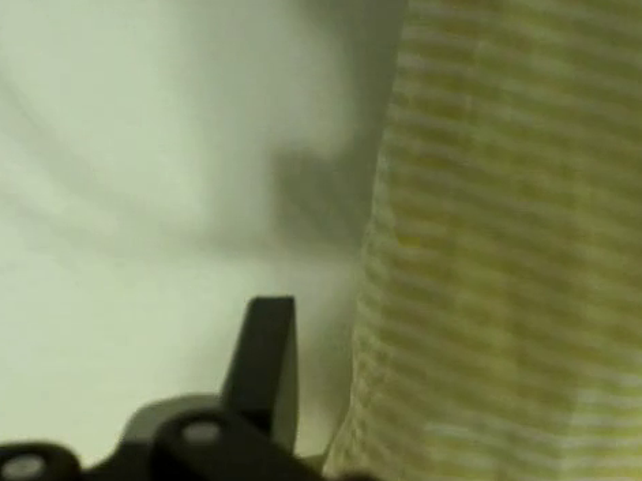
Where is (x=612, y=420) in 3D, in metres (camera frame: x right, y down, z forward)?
(0.085, 0.052, 0.287)

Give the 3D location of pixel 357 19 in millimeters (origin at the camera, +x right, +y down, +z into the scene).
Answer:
(11, -66, 294)

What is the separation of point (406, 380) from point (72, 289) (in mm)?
111

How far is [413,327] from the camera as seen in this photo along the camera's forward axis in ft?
0.944

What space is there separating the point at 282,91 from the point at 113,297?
3.41 inches

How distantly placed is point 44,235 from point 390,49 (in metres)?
0.121

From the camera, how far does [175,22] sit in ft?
0.962

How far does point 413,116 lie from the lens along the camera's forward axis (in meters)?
0.279

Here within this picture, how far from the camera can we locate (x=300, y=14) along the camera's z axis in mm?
293

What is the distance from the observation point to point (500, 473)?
0.959 feet

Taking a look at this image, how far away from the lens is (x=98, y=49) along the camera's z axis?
29.6 cm

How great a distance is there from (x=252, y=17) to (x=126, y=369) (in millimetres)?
124

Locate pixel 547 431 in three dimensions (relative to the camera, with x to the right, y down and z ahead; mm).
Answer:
(65, 55, 287)

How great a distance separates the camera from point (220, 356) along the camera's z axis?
33.4 centimetres

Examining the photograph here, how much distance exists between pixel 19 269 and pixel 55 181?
32 mm

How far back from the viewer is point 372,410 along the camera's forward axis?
0.979ft

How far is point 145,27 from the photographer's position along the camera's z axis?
11.57 inches

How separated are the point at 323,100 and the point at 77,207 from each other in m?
0.083
